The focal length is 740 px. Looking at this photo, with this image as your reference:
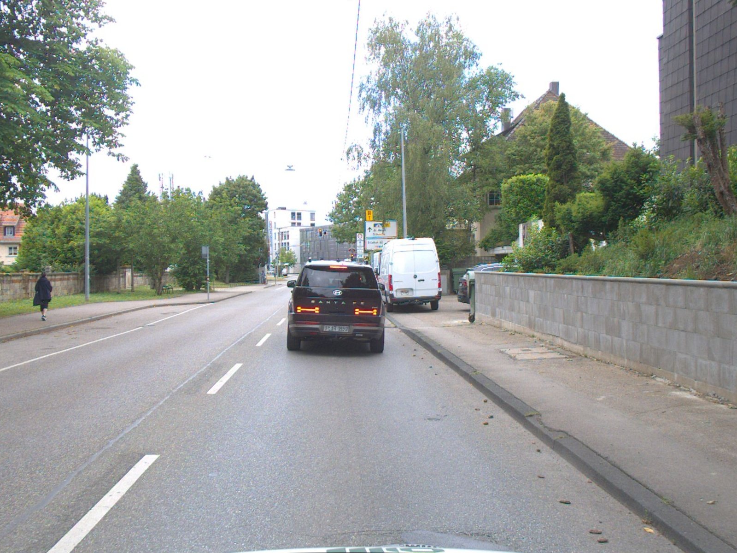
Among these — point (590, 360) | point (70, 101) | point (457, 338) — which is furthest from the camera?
point (70, 101)

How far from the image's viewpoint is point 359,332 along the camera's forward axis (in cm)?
1327

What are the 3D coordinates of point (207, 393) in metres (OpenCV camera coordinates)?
(-1.99, 1.37, 9.11)

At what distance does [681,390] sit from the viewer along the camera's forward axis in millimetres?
8519

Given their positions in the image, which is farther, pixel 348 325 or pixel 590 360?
pixel 348 325

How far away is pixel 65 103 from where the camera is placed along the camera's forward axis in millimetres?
23453

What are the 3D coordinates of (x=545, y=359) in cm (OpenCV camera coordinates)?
(277, 123, 1174)

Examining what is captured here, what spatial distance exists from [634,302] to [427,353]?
507cm

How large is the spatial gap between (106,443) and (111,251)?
43965mm

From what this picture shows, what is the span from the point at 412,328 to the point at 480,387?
381 inches

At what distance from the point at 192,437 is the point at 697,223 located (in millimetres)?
11463

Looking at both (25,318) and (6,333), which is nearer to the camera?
(6,333)

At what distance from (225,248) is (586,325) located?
159 feet

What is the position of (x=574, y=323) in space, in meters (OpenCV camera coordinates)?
(3.49, 0.76, 12.71)

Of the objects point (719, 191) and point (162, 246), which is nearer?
point (719, 191)

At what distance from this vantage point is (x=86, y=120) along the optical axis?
77.5 feet

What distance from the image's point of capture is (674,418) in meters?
7.22

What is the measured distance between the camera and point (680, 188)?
1625 centimetres

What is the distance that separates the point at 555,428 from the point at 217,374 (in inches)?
214

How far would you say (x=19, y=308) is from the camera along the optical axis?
2970 cm

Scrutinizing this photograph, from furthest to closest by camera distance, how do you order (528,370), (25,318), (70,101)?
(25,318)
(70,101)
(528,370)

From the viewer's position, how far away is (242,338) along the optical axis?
1647 cm

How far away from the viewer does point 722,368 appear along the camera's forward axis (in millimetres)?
8056
